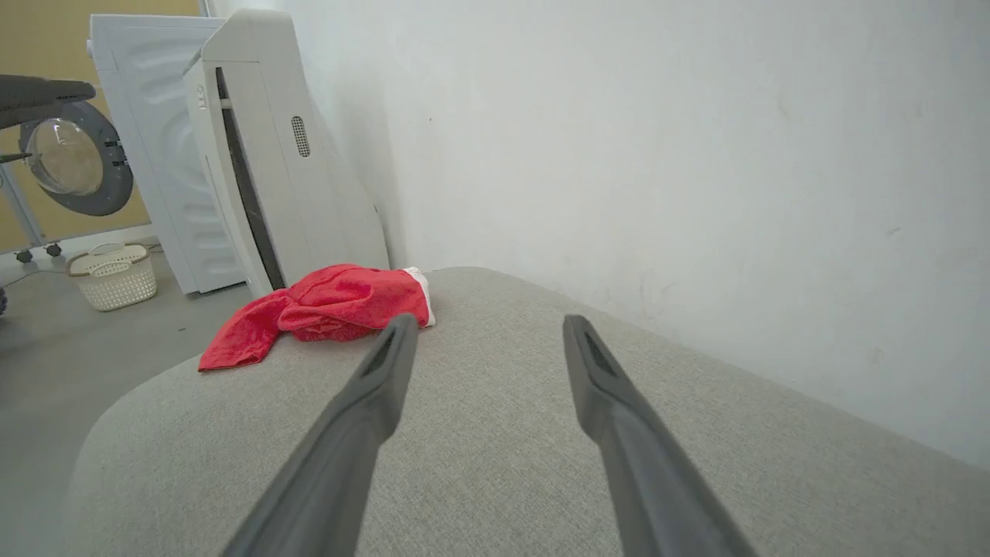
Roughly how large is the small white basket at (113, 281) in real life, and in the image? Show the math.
Physical size ≈ 22.6 cm
Opposite edges: (103, 245), (121, 308)
Size in the image = √((121 - 103)² + (308 - 245)²) = 66 px
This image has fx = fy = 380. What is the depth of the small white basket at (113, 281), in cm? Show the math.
Depth = focal length · physical size / size in the image = 380 · 22.6 / 66 = 130.1 cm
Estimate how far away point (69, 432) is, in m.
0.811
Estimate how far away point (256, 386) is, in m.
0.348
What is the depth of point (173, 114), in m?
1.215
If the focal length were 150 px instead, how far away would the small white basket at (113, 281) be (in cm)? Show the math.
Depth = focal length · physical size / size in the image = 150 · 22.6 / 66 = 51.4 cm
